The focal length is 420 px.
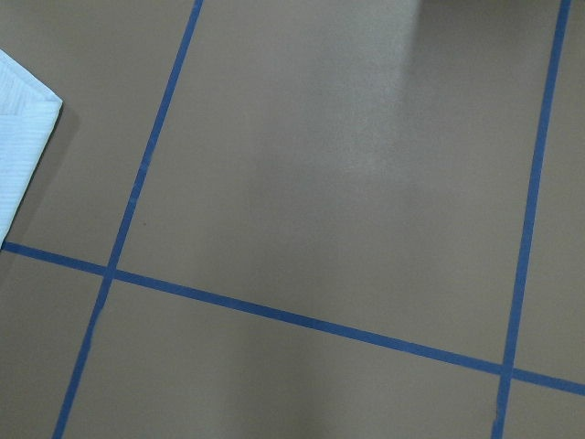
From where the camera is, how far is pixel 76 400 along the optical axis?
1.352ft

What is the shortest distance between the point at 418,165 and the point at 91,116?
0.360 m

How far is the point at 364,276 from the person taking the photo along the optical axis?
0.418 m

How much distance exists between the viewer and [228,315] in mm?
419

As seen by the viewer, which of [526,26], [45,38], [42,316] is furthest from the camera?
[45,38]

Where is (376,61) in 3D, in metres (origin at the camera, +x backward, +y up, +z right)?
(-0.463, 0.171, 0.090)

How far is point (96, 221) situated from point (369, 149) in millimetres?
298

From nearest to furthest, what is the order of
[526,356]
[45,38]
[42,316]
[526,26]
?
[526,356] < [42,316] < [526,26] < [45,38]

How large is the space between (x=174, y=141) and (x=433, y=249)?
0.967 feet

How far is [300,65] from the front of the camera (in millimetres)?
468

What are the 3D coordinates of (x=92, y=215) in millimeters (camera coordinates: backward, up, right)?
(-448, 3, -213)

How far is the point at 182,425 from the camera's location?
0.402 metres

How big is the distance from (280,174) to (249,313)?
146 millimetres

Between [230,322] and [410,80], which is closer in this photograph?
[230,322]

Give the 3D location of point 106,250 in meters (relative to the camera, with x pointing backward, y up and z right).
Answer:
(-0.440, -0.033, -0.195)

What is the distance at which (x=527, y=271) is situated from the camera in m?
0.410

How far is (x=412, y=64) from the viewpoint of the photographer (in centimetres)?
45.9

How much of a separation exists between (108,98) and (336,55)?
26.0 cm

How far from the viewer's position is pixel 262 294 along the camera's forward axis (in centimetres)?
42.1

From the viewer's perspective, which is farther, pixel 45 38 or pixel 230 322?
pixel 45 38

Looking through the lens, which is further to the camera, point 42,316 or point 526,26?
point 526,26

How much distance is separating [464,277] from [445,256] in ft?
0.088

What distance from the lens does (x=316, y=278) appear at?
421mm
